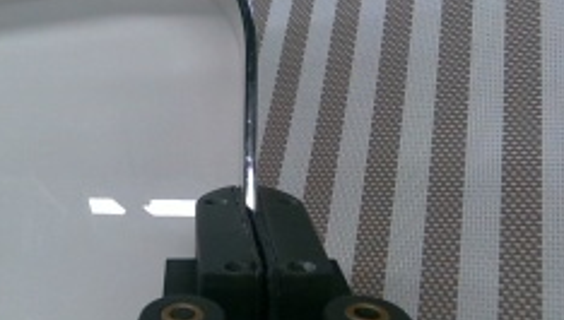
Find the distance between the spot at x=480, y=224 and the camera. (in mm) -> ~182 millimetres
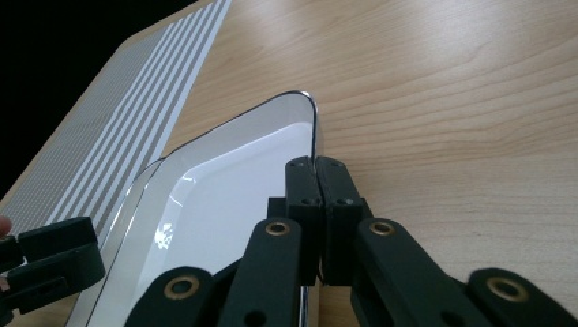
Find the distance between the spot at x=93, y=154 and the camera. (in mm) -> ~365 millimetres
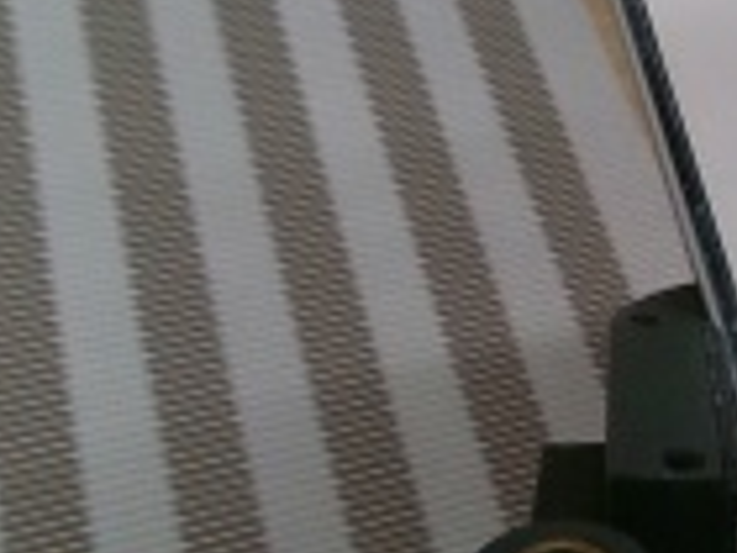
Find the distance between the spot at x=244, y=439 and the camera. (in mm) -> ~183 millimetres
